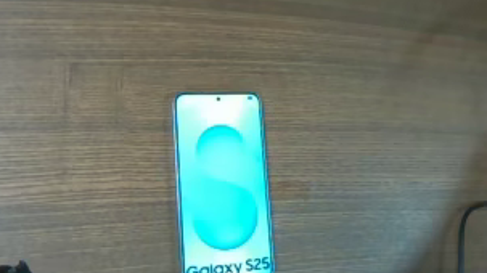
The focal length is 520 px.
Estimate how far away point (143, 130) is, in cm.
38.9
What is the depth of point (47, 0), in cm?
38.1
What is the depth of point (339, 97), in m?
0.46
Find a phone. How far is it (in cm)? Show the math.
Pixel: (219, 118)
Opposite edges: (177, 191), (267, 185)
Apparent span = sqrt((267 - 177)^2 + (191 - 185)^2) = 90 px
True span: about 6.9 cm
Distance from the camera = focal length * true span / apparent span = 520 * 6.9 / 90 = 39.9 cm
